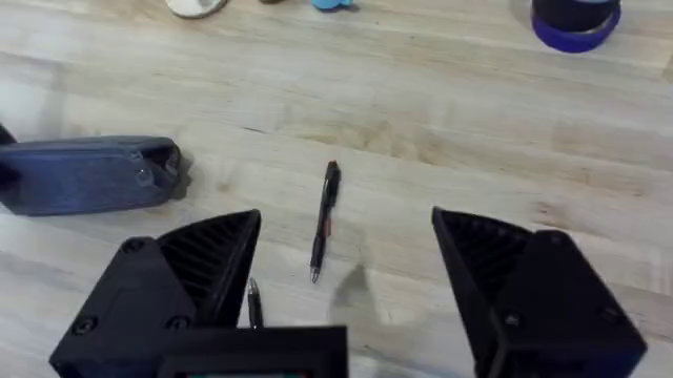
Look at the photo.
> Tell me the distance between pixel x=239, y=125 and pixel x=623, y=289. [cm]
The distance is about 47.5 centimeters.
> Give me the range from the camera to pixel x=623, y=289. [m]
Depth: 0.394 meters.
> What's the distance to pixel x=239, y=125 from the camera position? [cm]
The camera is 50.5 centimeters from pixel x=239, y=125.
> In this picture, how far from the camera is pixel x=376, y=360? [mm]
Estimated at 397 millimeters.
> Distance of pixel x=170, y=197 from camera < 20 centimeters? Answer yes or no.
no
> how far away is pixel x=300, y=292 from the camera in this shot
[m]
It's 0.428 meters away.
